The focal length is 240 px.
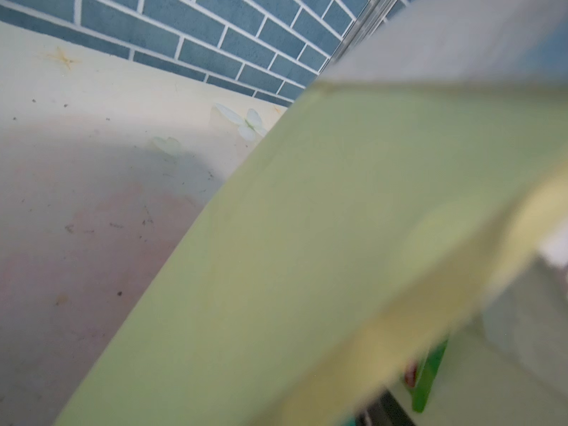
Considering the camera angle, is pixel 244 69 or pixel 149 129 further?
pixel 244 69

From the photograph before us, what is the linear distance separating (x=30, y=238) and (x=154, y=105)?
216mm

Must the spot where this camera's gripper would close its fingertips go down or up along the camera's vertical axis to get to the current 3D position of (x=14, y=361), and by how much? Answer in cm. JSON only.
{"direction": "down", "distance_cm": 2.3}

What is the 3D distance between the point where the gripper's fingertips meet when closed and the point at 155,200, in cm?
22.4

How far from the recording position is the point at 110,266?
195 mm

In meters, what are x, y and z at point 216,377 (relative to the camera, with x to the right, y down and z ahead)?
(-0.016, 0.036, 0.054)

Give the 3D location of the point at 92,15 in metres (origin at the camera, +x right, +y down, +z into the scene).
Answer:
(-0.232, -0.222, 0.316)

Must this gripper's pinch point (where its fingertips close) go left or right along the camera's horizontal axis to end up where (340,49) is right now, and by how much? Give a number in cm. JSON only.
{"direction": "right", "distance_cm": 13.4}

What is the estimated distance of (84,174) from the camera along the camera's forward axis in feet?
0.742

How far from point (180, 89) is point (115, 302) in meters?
0.317

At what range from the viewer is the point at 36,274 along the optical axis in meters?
0.166

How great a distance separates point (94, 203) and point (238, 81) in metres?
0.382

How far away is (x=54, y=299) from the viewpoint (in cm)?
16.3

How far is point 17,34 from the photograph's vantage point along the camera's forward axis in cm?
27.3

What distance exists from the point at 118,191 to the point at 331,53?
22.18 inches

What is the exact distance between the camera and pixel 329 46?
1.898 ft

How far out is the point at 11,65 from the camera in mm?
249

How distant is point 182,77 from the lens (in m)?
0.406

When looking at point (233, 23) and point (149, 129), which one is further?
point (233, 23)

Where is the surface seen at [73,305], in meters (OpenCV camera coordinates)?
(-0.148, 0.061, 0.167)

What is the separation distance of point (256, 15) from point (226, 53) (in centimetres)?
7.5

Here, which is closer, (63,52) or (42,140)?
(42,140)

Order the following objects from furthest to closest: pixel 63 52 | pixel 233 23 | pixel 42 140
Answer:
pixel 233 23 → pixel 63 52 → pixel 42 140

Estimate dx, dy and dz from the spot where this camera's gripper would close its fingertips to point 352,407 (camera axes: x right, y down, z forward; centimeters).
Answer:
(1.2, -2.4, -4.7)

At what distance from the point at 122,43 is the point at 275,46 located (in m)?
0.264

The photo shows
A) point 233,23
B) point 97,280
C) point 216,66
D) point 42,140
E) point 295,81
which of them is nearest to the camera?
point 97,280

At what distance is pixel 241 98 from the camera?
49.2 cm
